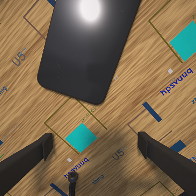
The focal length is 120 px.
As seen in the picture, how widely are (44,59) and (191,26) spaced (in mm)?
157

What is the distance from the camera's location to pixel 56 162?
0.518 ft

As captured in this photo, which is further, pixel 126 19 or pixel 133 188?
pixel 133 188

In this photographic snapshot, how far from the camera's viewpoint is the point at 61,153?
0.155 m

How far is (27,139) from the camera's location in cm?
15.2

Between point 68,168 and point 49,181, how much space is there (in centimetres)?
3.2

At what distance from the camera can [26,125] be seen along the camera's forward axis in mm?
148

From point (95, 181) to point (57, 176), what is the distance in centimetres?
5.1

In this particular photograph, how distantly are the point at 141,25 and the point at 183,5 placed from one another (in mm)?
45

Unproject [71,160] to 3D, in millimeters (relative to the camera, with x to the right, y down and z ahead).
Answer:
(-34, 80, 157)

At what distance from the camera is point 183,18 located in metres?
0.125

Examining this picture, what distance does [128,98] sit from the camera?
0.142 metres

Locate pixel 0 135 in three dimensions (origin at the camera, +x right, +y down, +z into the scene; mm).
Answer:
(-120, 46, 150)

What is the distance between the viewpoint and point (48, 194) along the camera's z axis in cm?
16.8

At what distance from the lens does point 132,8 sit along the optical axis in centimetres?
11.6

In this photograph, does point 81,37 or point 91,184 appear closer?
point 81,37

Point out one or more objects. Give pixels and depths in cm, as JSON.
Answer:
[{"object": "phone", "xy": [85, 46], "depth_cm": 12.3}, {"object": "bolt", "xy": [72, 182], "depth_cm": 15.2}]
